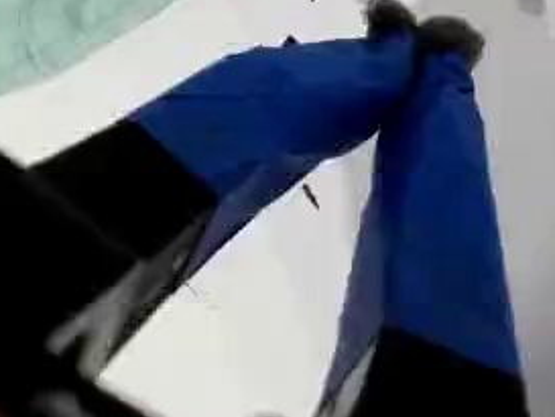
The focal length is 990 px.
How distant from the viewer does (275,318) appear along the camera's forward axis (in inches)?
9.06

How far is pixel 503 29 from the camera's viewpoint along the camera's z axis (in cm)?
17.9

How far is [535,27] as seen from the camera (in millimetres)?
175

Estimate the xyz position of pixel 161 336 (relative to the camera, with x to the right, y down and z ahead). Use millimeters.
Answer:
(-28, 31, 255)

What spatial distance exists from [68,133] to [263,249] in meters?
0.07

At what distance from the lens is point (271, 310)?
0.23 meters

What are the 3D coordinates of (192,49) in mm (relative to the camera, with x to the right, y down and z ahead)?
(-20, -37, 231)

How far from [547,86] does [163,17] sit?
0.10m

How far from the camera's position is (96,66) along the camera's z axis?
254 millimetres

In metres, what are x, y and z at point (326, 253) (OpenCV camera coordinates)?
(0.011, 0.010, 0.216)

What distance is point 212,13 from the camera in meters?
0.23

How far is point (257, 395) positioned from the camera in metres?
0.24

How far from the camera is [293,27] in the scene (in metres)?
0.21

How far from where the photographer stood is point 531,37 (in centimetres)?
17.6
